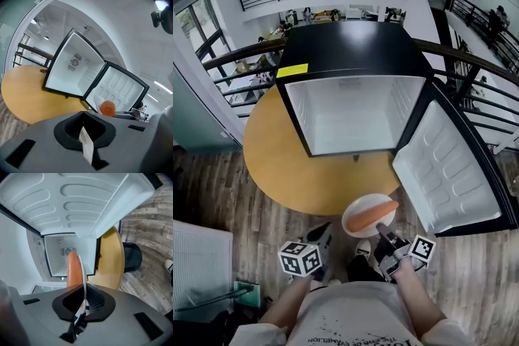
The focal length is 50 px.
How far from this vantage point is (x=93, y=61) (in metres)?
0.56

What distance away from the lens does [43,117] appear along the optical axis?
0.581ft

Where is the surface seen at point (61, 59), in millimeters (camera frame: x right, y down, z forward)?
(-247, -266, 438)

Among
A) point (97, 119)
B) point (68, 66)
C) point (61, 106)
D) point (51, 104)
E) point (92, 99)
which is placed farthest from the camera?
point (68, 66)

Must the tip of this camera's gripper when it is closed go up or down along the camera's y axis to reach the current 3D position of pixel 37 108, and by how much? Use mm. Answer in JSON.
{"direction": "down", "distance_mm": 63}

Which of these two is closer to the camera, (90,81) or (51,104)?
(51,104)

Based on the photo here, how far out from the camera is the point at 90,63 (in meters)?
0.61

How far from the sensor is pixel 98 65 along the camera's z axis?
1.668 ft

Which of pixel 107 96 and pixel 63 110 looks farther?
pixel 107 96

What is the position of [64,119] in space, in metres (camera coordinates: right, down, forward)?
(-0.035, 0.053, 0.070)

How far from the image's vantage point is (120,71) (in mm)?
382

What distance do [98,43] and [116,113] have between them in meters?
3.27

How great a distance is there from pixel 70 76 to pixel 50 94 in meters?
0.32

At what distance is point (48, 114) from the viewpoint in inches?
8.24

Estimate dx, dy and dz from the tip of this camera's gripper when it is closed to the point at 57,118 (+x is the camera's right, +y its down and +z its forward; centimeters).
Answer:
(-4.8, 0.1, -4.1)

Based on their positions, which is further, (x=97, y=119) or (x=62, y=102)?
(x=62, y=102)

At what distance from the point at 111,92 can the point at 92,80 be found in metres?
0.21

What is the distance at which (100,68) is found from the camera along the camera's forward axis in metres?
0.48

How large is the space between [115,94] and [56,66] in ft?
1.96

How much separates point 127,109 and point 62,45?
634 mm

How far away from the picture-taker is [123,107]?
1.125 ft

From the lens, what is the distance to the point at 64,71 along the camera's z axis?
0.51 metres

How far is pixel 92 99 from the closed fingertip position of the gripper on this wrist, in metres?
0.35

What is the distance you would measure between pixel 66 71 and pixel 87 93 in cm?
33.3

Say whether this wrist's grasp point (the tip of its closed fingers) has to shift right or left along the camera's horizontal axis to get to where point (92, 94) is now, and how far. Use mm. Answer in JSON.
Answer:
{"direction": "right", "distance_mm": 54}

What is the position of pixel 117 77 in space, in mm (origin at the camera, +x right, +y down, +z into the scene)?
(263, -75, 394)

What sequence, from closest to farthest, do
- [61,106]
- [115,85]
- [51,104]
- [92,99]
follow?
[51,104] < [61,106] < [115,85] < [92,99]
